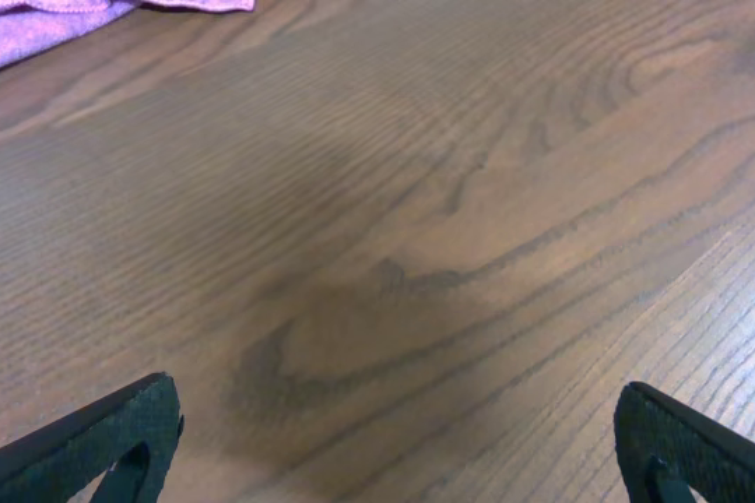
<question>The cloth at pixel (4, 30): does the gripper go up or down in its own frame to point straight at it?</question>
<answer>Up</answer>
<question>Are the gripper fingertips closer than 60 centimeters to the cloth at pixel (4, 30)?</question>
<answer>Yes</answer>
